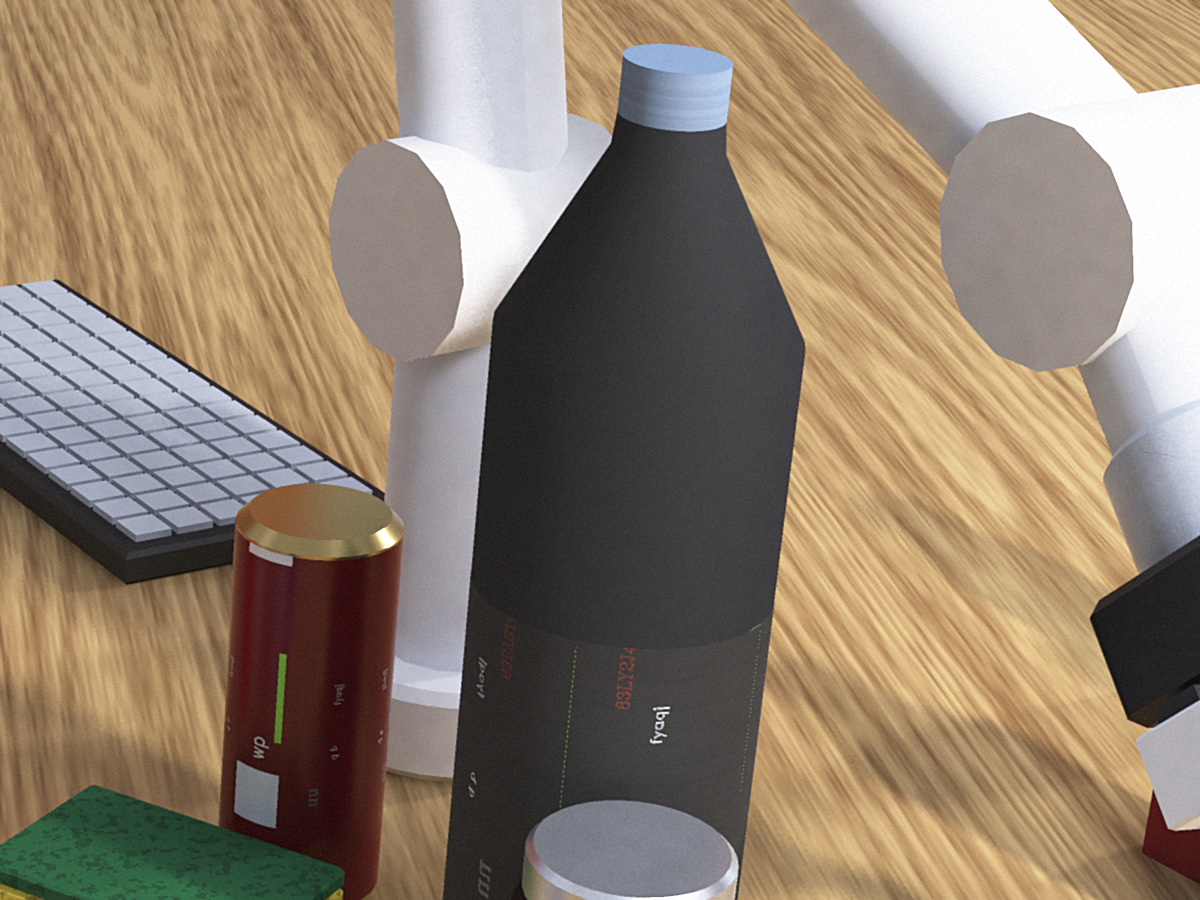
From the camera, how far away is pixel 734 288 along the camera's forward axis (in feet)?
2.85

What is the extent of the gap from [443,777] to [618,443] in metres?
0.30

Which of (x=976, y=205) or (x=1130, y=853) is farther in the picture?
(x=1130, y=853)

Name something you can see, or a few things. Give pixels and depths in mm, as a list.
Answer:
- bottle (628, 493): 871 mm

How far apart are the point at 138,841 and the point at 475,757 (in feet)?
0.48

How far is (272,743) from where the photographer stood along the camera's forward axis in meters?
1.01

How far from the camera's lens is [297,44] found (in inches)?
80.56

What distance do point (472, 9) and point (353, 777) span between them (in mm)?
256

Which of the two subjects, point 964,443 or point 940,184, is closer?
point 964,443

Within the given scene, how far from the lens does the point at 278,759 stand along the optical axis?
101.3cm

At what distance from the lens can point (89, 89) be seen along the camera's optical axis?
6.256ft

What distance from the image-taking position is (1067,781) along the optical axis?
1.18 m

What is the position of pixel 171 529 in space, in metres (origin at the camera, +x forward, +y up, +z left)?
(1.278, -0.032, 0.170)

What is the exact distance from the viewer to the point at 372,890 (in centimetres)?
105.2

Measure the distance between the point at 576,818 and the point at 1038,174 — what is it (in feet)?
0.74

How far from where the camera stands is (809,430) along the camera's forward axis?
1493 millimetres

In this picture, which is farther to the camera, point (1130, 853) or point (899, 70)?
point (1130, 853)

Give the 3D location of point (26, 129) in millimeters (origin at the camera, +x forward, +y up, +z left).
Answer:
(1820, 181, 325)
